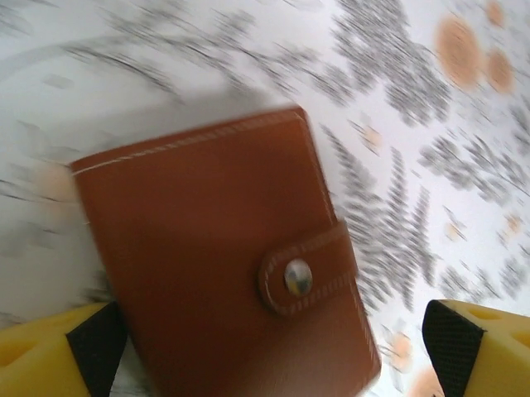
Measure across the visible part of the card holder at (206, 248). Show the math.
Real size ≈ 7.5 cm
Edges: (118, 302), (350, 243)
Size in the image = √((350 - 118)² + (302 - 243)²) = 239 px
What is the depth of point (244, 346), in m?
0.095
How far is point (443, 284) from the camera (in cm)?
16.8
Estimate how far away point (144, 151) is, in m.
0.085
